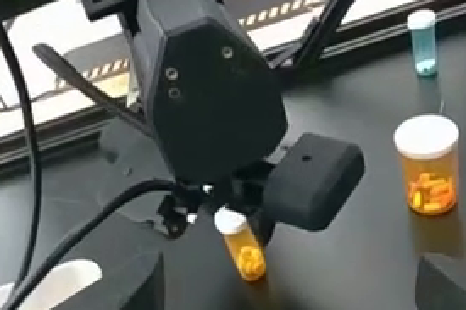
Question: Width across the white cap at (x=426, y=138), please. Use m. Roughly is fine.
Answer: 0.05 m

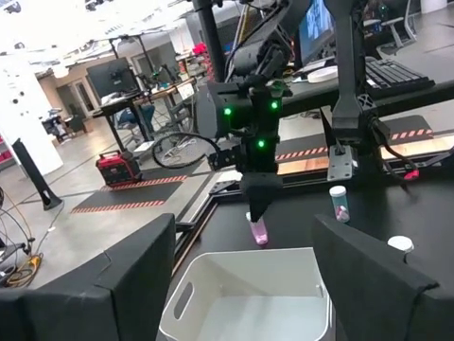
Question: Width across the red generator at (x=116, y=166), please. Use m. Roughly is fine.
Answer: 0.47 m

